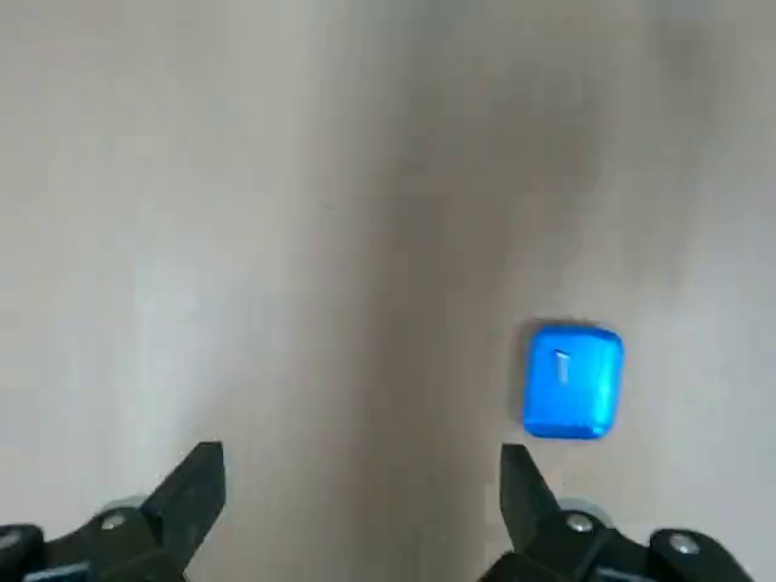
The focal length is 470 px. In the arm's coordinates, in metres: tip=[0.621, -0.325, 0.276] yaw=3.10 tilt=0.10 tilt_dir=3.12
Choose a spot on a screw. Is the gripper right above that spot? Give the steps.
Screw: pixel (680, 542)
Spot straight below the gripper: (356, 315)
Gap right in the image ≈ 0.058 m
Gap up in the image ≈ 0.012 m, after correcting for the viewing angle (in raw pixels, the point is below the landing spot)
Image right, in the arm's axes = (cos(yaw), sin(yaw)) = (cos(3.10), sin(3.10)) = (-0.999, 0.042)
Image up, in the arm's axes = (-sin(yaw), cos(yaw)) = (-0.042, -0.999)
Move = gap right · image right + gap up · image up = 0.058 · (-0.999, 0.042) + 0.012 · (-0.042, -0.999) = (-0.058, -0.010) m
New position = tip + move = (0.621, -0.325) + (-0.058, -0.010) = (0.563, -0.335) m
Length of the move = √((-0.058)² + (-0.010)²) = 0.059 m
Lined up (within 0.02 m)? 0.059 ≥ 0.02, so no
